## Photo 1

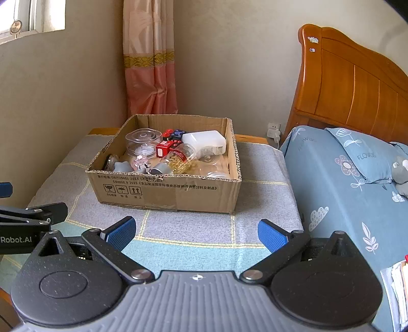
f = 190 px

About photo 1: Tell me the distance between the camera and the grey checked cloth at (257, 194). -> 37.1 centimeters
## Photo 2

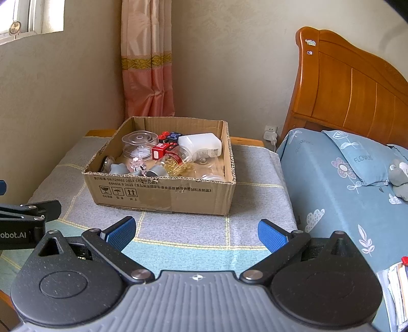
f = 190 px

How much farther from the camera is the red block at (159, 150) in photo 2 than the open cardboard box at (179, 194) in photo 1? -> 9.9 centimeters
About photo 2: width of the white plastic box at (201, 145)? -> 7.9 centimeters
